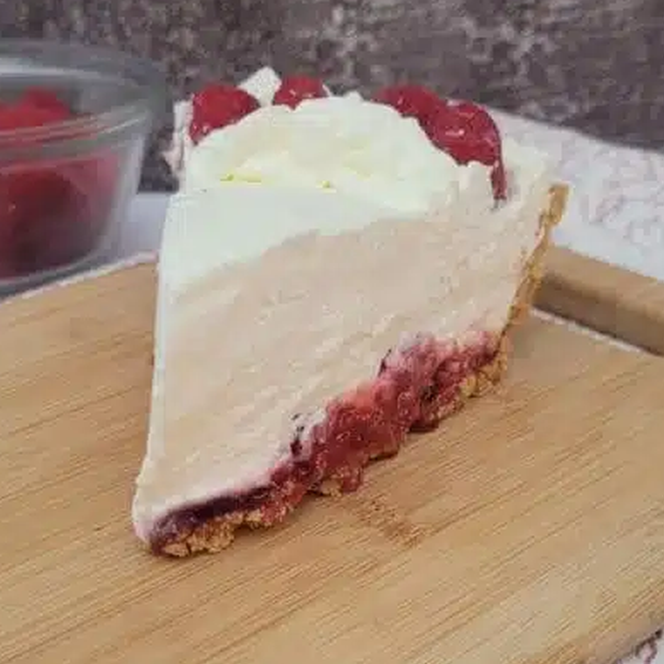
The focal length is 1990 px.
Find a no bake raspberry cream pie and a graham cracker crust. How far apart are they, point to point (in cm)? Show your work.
No bake raspberry cream pie: pixel (325, 292), depth ≈ 37.7 cm
Graham cracker crust: pixel (466, 390), depth ≈ 41.3 cm
Difference across the image ≈ 3.6 cm
Depth difference = 41.3 - 37.7 = 3.6 cm
Distance = √(difference across the image² + depth difference²) = √(3.6² + 3.6²) = 5.1 cm
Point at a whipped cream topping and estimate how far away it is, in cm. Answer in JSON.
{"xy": [323, 151], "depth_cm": 39.8}
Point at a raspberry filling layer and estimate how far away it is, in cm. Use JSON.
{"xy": [349, 436], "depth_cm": 39.0}
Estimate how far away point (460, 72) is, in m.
0.58
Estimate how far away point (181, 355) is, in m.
0.36
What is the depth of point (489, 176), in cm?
40.4
